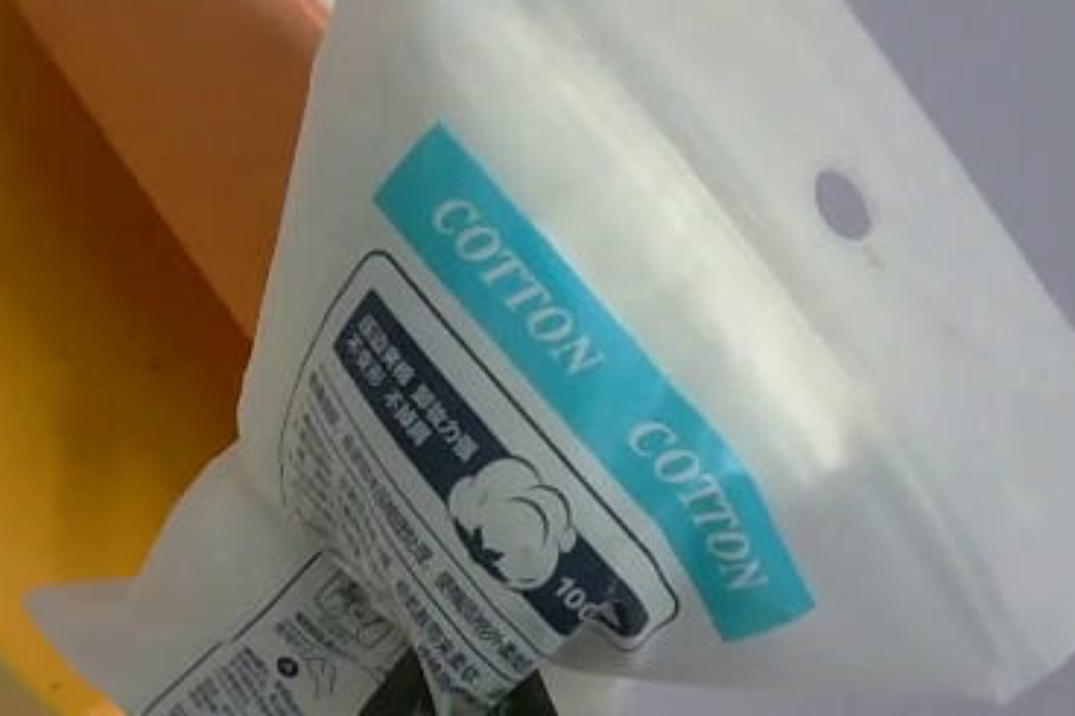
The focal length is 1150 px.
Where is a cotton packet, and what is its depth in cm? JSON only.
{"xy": [667, 325], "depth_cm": 10.8}
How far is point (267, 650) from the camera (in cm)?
14.7
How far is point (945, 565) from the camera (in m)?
0.111
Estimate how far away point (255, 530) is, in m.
0.142
